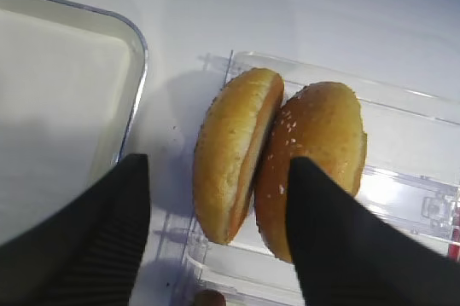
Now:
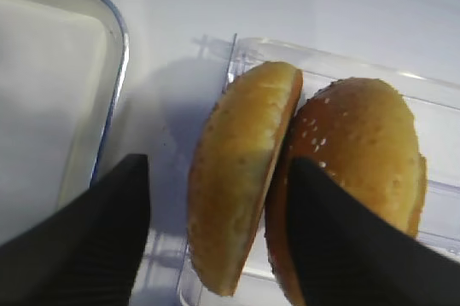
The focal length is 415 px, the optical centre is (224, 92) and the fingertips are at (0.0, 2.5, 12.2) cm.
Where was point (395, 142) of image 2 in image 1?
[344, 122]
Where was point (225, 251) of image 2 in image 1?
[219, 199]
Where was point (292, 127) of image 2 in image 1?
[275, 120]
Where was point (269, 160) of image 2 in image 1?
[252, 133]
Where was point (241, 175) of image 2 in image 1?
[232, 142]
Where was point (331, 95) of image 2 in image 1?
[302, 93]
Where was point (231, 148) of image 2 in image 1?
[225, 124]
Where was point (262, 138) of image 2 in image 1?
[247, 117]
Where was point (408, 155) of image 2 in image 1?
[353, 130]
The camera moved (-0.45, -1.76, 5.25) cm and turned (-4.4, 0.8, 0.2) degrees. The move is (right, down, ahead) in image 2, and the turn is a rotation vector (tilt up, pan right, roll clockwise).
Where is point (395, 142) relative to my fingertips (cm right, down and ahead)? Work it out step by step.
Match in image 1: (344, 122)
Lens distortion: small
Without the rotation = (344, 122) rotated by (4.4, -0.8, -0.2) degrees = (337, 90)
Disparity in x = 337 - 395 = -58 px
Pixels from centre = 337 - 224 = 113 px
Depth = (focal length · move right - pixels from centre · move ahead) / disparity = (415 · (-0.45) - 113 · 5.25) / (-58) = (-186.75 - 593.25) / (-58) = -780 / (-58) = 13.4 cm
Right of the camera = (x - centre x) · depth / focal length = (395 - 224) · 13.4 / 415 = 5.5 cm
Down from the camera = (y - centre y) · depth / focal length = (142 - 92) · 13.4 / 415 = 1.6 cm
From the fingertips = (right, down, depth) - fingertips = (5.5, 1.6, 13.4) - (0.0, 2.5, 12.2) = (5.5, -0.9, 1.2) cm
Is that point where the fingertips would close? no
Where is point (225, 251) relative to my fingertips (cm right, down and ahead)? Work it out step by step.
Match in image 1: (219, 199)
Lens distortion: small
Without the rotation = (219, 199) rotated by (4.4, -0.8, -0.2) degrees = (214, 166)
Disparity in y = 166 - 251 = -85 px
Pixels from centre = 166 - 92 = 74 px
Depth = (focal length · move down - pixels from centre · move ahead) / disparity = (415 · (-1.76) - 74 · 5.25) / (-85) = (-730.4 - 388.5) / (-85) = -1118.9 / (-85) = 13.2 cm
Right of the camera = (x - centre x) · depth / focal length = (225 - 224) · 13.2 / 415 = 0.0 cm
Down from the camera = (y - centre y) · depth / focal length = (251 - 92) · 13.2 / 415 = 5.1 cm
From the fingertips = (right, down, depth) - fingertips = (0.0, 5.1, 13.2) - (0.0, 2.5, 12.2) = (0.0, 2.6, 1.0) cm
Is that point where the fingertips would close? no
